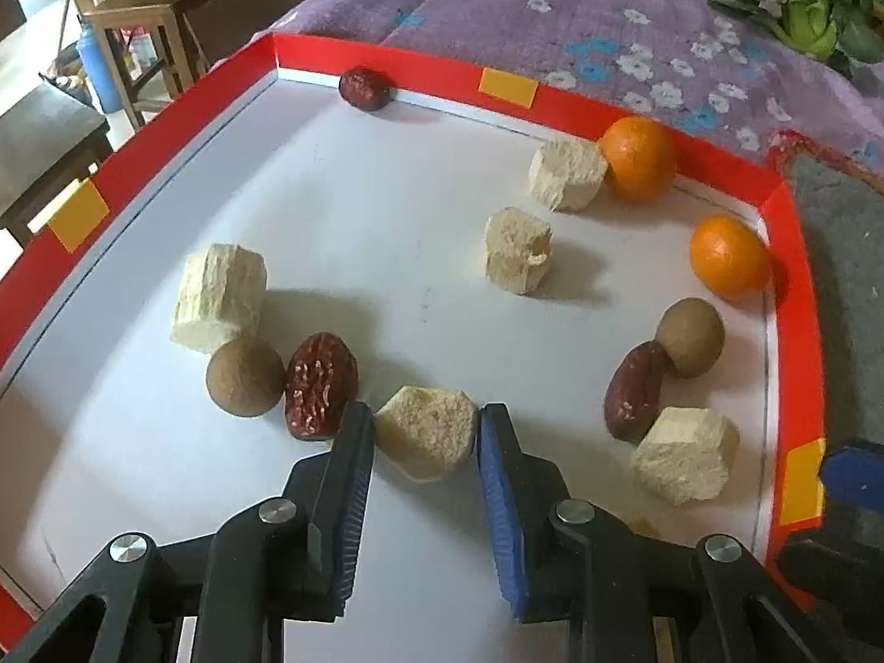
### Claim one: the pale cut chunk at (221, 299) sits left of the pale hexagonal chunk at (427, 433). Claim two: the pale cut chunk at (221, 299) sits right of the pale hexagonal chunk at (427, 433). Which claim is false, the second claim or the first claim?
the second claim

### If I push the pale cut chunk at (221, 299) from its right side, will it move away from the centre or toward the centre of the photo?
away from the centre

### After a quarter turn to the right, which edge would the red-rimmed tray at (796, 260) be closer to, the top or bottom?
bottom

